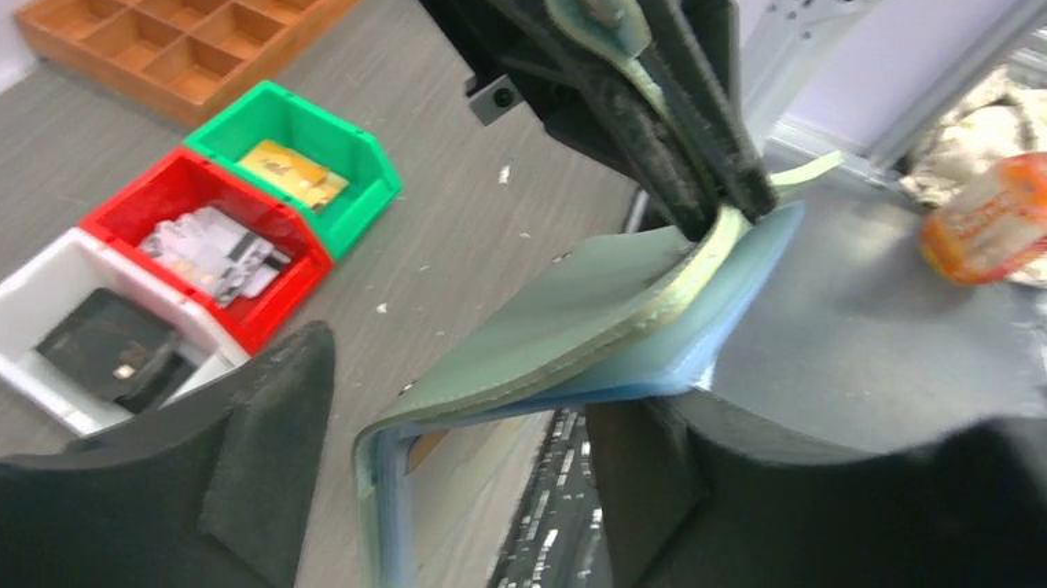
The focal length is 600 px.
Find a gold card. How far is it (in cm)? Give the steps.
Pixel: (286, 171)
Endpoints: (252, 149), (336, 199)
Size in the image = sqrt((336 - 252)^2 + (199 - 149)^2) = 98 px
Real size: about 10.8 cm
Depth = focal length * real size / size in the image = 600 * 10.8 / 98 = 66.1 cm
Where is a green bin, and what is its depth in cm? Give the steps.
Pixel: (335, 133)
Endpoints: (232, 104), (377, 217)
Size in the image = sqrt((377 - 232)^2 + (217 - 104)^2) = 184 px
Real size: about 18.7 cm
Depth = focal length * real size / size in the image = 600 * 18.7 / 184 = 61.0 cm
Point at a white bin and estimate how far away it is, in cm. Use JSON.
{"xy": [6, 287], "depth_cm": 46.0}
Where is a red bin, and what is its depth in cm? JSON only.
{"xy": [144, 191], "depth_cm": 54.2}
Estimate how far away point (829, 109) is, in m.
0.815
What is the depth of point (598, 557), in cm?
49.0
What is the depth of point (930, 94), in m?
0.748
